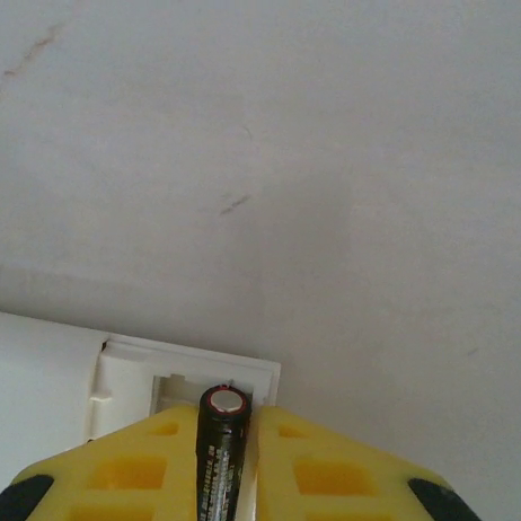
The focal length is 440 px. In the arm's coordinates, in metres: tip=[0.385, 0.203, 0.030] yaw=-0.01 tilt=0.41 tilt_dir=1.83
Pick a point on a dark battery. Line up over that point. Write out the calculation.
Dark battery: at (226, 451)
Spot straight below the gripper: (229, 429)
Offset right in the picture: about 0.000 m
Offset up in the picture: about -0.002 m
Picture right, in the arm's axes = (cos(yaw), sin(yaw)) = (cos(-0.01), sin(-0.01)) = (1.000, -0.010)
Picture up, in the arm's axes = (-sin(yaw), cos(yaw)) = (0.010, 1.000)
Move = offset right * picture right + offset up * picture up = 0.000 * (1.000, -0.010) + (-0.002) * (0.010, 1.000) = (0.000, -0.002) m
Goal = tip + move = (0.385, 0.203) + (0.000, -0.002) = (0.385, 0.201) m
Distance to move = sqrt(0.000^2 + (-0.002)^2) = 0.002 m
Lined up to begin with (within 0.02 m)? 0.002 < 0.02, so yes
